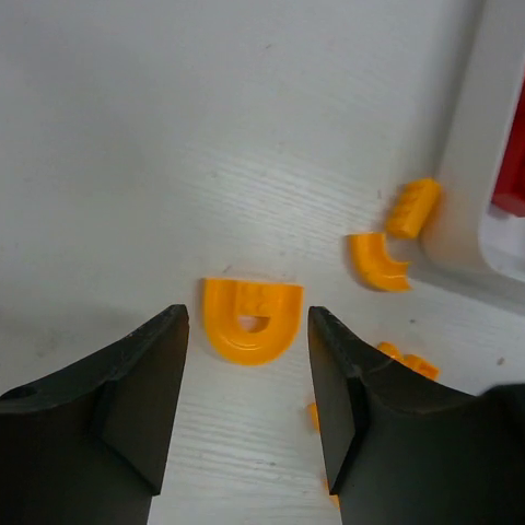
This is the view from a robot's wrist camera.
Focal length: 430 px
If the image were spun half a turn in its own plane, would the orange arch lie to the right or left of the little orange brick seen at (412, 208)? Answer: Right.
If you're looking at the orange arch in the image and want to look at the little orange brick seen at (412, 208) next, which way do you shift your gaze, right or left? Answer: Right.
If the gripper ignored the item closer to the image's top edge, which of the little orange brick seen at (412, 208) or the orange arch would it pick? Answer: The orange arch.
